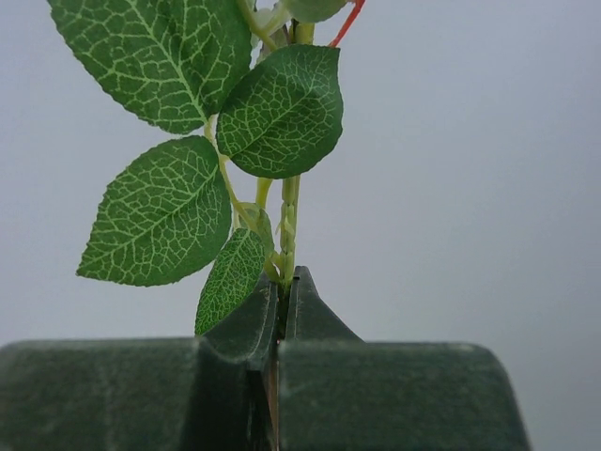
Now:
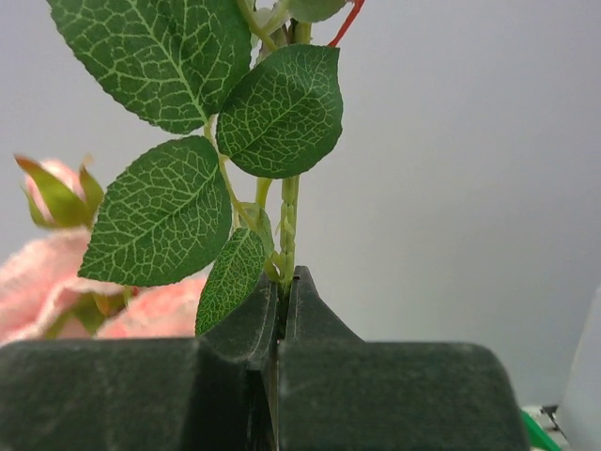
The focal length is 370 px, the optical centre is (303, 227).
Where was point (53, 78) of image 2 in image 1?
hidden
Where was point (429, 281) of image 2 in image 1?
hidden
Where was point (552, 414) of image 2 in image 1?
out of view
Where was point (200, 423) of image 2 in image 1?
on the gripper
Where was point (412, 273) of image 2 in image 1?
hidden
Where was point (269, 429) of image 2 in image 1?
on the gripper
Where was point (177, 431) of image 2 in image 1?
on the gripper
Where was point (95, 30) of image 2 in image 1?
on the gripper
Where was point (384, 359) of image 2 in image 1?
on the gripper
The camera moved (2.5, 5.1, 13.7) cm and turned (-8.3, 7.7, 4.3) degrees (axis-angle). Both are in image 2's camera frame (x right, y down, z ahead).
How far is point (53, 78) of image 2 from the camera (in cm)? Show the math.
In image 1: hidden, so can't triangulate
Depth ≈ 34.3 cm
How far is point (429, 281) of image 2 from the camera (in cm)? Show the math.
In image 1: hidden, so can't triangulate
Depth ≈ 45.5 cm
